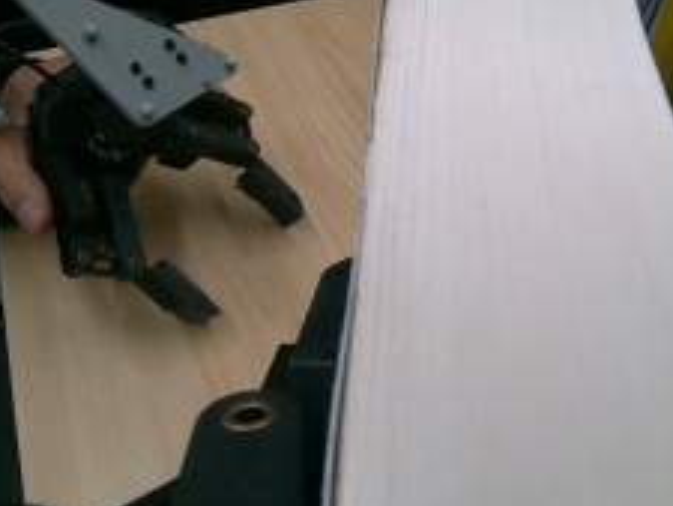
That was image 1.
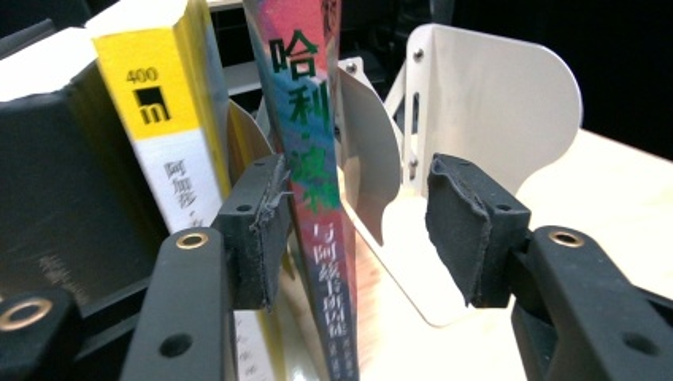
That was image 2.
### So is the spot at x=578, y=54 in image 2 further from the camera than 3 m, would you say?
no

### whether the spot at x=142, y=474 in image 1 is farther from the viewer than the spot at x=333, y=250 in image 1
no

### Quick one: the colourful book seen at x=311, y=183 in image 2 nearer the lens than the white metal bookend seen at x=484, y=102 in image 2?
yes

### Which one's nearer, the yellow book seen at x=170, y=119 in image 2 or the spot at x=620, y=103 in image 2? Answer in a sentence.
The yellow book seen at x=170, y=119 in image 2 is the nearer one.

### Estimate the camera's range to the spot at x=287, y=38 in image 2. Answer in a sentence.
That's 0.083 m.

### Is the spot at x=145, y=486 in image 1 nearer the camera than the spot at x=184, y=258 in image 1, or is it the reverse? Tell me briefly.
Going with the spot at x=145, y=486 in image 1.

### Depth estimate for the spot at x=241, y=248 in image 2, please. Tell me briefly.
Maybe 0.078 m.

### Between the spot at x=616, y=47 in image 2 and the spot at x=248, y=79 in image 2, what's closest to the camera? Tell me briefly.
The spot at x=616, y=47 in image 2, I think.

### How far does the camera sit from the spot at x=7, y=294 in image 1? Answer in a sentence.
It's about 0.372 m away.

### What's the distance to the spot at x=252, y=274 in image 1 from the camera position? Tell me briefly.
About 0.372 m.

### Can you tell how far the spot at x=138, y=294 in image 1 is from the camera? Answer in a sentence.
The spot at x=138, y=294 in image 1 sits about 0.367 m away.

